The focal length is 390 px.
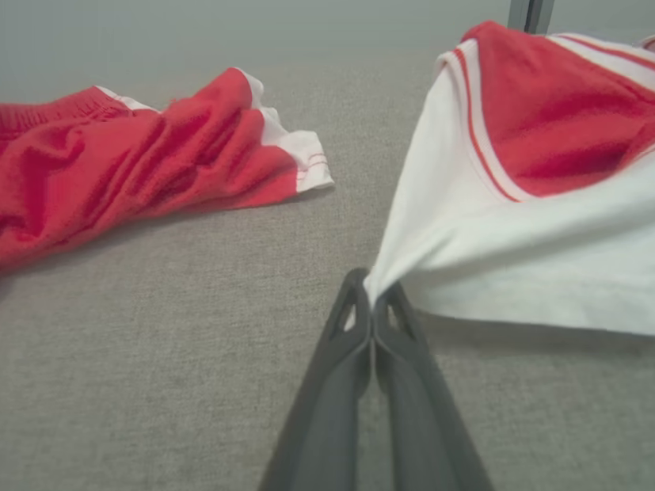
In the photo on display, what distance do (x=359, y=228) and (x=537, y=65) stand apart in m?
0.09

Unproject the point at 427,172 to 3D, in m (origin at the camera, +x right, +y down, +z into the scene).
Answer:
(0.031, -0.023, 0.116)

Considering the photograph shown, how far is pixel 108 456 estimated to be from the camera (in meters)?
0.12

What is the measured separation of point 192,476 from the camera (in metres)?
0.11

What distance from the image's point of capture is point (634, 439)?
0.310 feet

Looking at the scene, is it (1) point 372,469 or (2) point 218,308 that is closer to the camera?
(1) point 372,469

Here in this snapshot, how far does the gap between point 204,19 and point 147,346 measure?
0.57 metres

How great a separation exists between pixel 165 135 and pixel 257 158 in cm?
3.7

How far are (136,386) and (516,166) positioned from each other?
0.16m

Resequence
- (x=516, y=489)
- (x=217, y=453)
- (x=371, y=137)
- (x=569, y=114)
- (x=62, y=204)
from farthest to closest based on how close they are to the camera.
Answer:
(x=371, y=137) > (x=62, y=204) > (x=569, y=114) > (x=217, y=453) > (x=516, y=489)

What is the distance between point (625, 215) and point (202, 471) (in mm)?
138

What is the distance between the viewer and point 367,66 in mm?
285

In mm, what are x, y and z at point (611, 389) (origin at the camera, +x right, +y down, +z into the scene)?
(85, 43, 104)

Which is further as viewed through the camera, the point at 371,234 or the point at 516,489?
the point at 371,234

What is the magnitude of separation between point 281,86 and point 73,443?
9.25 inches

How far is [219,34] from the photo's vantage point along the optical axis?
585mm

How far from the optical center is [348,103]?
0.793 ft

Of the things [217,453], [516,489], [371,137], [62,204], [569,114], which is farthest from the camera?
[371,137]

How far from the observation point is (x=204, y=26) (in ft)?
1.89

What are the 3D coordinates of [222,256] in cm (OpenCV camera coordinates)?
(-4.2, 0.4, 16.4)

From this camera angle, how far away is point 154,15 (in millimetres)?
570

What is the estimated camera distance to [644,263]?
96 mm
